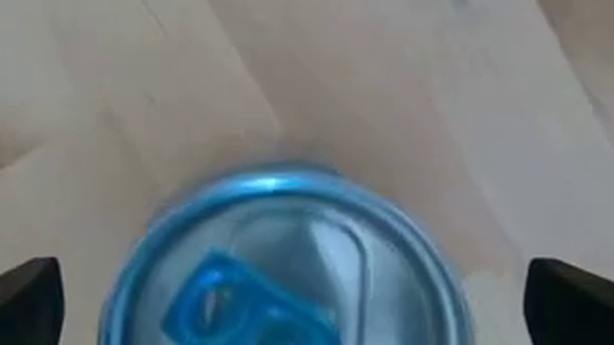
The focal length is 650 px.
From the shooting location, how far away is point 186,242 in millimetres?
198

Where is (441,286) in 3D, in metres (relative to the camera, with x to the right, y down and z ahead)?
(0.042, 0.037, 0.212)

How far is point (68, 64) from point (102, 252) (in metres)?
0.07

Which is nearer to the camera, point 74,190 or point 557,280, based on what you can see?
point 557,280

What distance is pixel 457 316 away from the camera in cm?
21.3

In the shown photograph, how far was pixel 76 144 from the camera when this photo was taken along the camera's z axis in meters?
0.21

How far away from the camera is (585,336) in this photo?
0.10 m

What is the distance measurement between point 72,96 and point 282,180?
7.8 cm

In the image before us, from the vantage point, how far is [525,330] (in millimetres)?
229

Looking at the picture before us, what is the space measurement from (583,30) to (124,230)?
6.55 inches

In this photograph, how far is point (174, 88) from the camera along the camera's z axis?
0.21 m

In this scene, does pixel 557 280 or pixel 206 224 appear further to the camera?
pixel 206 224

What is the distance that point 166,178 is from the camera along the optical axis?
0.709ft

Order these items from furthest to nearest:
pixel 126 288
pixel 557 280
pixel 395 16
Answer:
pixel 395 16 > pixel 126 288 > pixel 557 280

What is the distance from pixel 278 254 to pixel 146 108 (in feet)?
0.22

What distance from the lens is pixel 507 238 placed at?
0.23m

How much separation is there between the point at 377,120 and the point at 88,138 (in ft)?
0.32

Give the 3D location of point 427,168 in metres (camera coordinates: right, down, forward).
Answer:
(0.040, -0.001, 0.222)

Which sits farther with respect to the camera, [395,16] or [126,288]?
[395,16]

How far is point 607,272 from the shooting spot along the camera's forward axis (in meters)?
0.23

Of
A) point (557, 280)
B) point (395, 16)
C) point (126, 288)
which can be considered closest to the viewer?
point (557, 280)

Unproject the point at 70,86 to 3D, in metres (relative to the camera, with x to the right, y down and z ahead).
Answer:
(-0.080, -0.029, 0.211)
